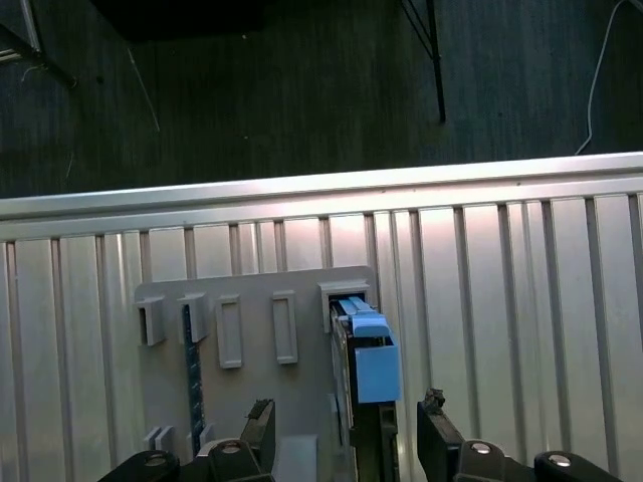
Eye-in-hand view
The distance from the camera to the spot at x=446, y=23 is one thousand one hundred ninety-nine millimetres.
The spot at x=637, y=286 lies at roughly three hundred fifty millimetres from the camera.
In this image, the depth of the spot at x=483, y=280 is roughly three hundred forty-nine millimetres.
